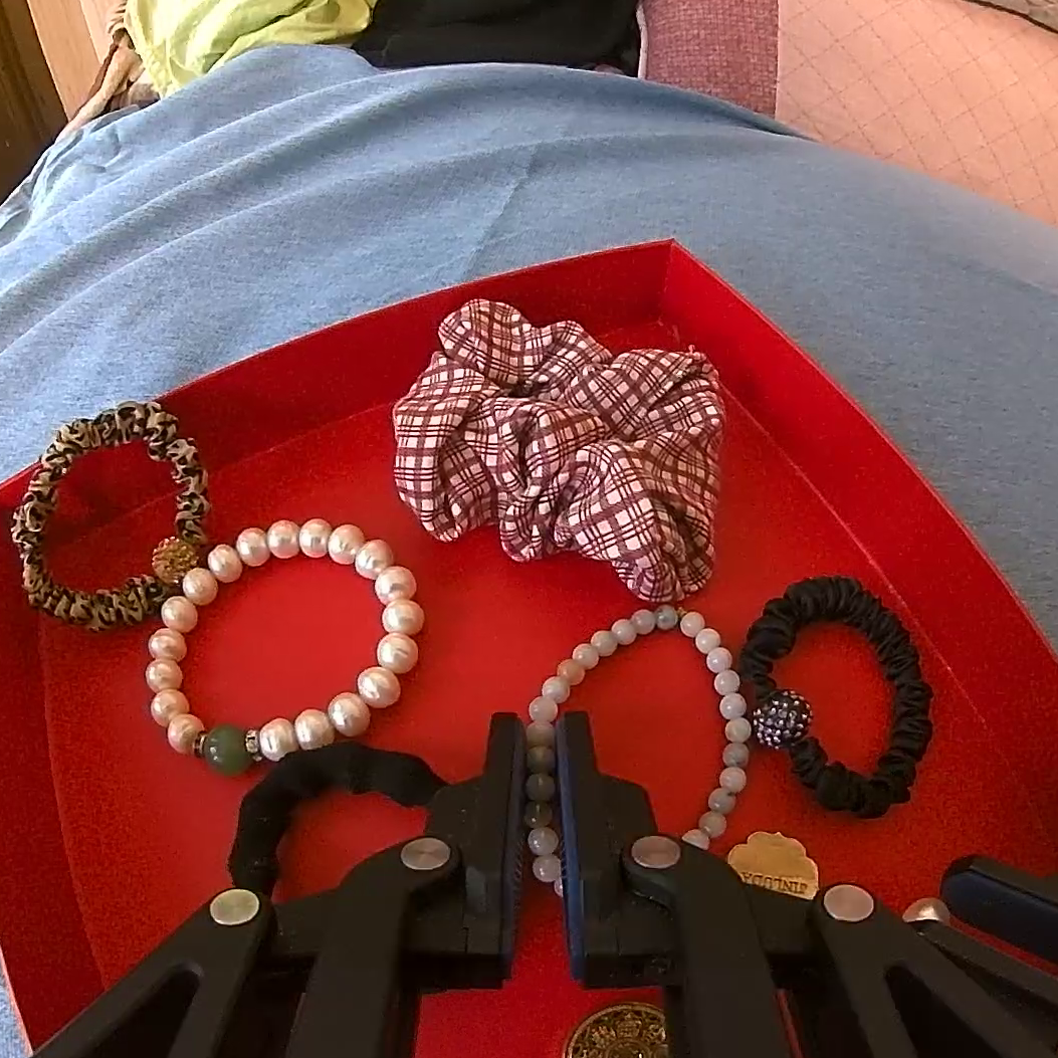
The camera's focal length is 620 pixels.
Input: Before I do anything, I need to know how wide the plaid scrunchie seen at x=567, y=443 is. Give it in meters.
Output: Looks like 0.083 meters.
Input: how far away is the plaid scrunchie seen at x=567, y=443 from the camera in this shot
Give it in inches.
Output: Roughly 5.2 inches.
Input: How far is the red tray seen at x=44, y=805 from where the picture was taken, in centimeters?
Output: About 10.9 centimeters from the camera.
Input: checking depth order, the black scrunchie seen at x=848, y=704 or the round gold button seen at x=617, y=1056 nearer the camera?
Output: That's the round gold button.
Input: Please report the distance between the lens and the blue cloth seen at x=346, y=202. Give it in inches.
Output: It's 9.8 inches away.
